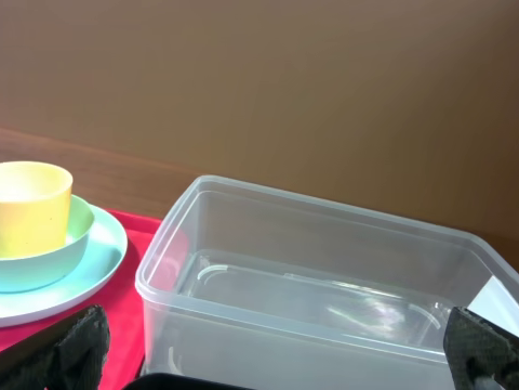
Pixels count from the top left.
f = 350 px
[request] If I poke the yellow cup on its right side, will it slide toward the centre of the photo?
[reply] No
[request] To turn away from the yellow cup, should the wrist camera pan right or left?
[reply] Right
